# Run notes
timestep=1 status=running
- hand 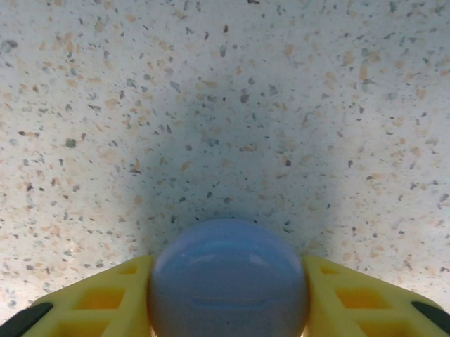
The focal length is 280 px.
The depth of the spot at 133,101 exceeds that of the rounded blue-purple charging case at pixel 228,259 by 2.1 centimeters.
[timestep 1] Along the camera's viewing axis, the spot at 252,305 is 7.4 centimeters out.
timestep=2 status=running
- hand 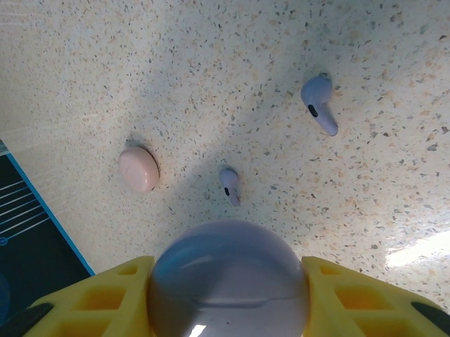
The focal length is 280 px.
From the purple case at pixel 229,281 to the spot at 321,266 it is 2.9 centimeters.
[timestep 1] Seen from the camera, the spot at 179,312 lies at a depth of 7.5 centimeters.
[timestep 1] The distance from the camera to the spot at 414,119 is 9.4 centimeters.
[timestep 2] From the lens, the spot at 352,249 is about 18.1 centimeters away.
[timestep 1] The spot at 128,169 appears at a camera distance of 9.7 centimeters.
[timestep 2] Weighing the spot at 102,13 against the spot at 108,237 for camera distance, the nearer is the spot at 102,13.
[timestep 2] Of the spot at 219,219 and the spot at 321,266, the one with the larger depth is the spot at 219,219.
